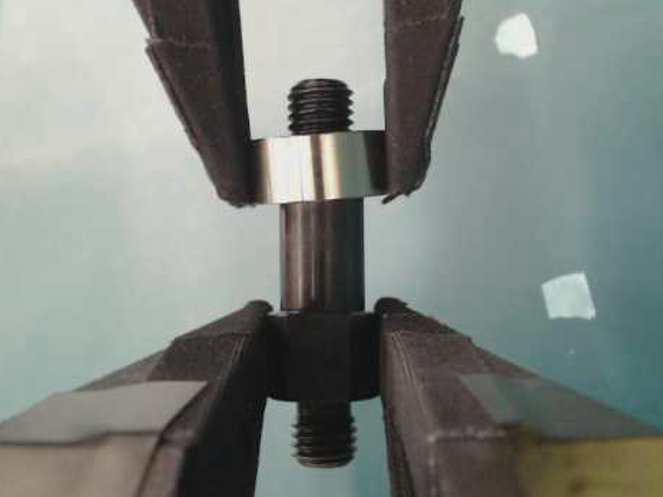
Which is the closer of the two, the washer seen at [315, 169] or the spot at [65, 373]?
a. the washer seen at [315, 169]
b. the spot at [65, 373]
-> a. the washer seen at [315, 169]
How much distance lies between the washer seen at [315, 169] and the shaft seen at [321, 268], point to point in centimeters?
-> 1.7 centimeters.
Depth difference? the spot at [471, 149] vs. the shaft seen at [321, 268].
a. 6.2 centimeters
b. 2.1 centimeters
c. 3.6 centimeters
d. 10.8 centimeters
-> d. 10.8 centimeters
